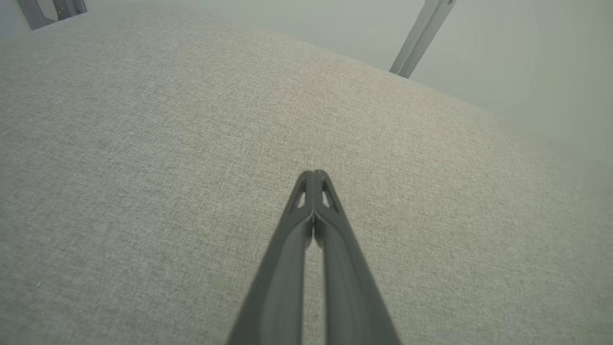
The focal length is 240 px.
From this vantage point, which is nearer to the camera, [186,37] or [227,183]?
[227,183]

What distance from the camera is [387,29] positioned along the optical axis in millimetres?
624

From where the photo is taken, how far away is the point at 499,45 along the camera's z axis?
0.616 metres

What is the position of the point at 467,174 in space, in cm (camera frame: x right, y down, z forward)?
(16.4, 1.1, 23.7)

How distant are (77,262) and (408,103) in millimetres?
347

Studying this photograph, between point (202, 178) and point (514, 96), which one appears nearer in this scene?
point (202, 178)

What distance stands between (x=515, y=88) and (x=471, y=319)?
817 mm

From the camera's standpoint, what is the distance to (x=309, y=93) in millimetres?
259

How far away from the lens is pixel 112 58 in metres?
0.217

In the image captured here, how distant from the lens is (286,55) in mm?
313

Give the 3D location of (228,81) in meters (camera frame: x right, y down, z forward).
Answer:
(-0.080, -0.084, 0.235)

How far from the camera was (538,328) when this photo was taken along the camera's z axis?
0.154 m

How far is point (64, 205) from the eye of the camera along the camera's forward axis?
125 mm

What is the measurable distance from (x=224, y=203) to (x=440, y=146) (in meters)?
0.231

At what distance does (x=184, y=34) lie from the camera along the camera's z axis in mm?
284

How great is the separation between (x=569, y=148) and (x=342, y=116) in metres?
0.467

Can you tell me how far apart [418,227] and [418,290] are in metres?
0.046

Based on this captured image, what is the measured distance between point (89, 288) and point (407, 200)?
0.211 metres

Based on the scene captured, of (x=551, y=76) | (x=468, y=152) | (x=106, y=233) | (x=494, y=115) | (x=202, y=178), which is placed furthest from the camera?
(x=551, y=76)

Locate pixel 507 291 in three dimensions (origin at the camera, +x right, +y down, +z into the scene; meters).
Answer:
(0.148, 0.095, 0.165)

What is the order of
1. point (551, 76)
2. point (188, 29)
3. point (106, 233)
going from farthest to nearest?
1. point (551, 76)
2. point (188, 29)
3. point (106, 233)

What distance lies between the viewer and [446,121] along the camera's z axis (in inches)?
12.08

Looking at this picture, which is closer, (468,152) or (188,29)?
(468,152)
